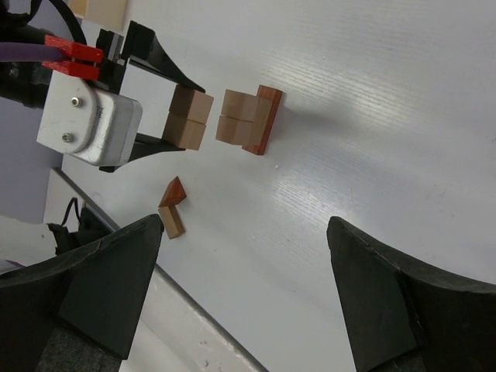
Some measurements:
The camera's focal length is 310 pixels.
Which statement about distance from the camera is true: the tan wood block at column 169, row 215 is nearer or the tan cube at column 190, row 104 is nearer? the tan cube is nearer
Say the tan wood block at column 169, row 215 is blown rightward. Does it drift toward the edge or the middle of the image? the middle
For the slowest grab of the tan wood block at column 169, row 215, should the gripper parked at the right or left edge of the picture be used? right
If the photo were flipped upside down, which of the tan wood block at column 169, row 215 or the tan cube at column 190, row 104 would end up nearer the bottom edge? the tan cube
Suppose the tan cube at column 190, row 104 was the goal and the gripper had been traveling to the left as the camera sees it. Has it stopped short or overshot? stopped short
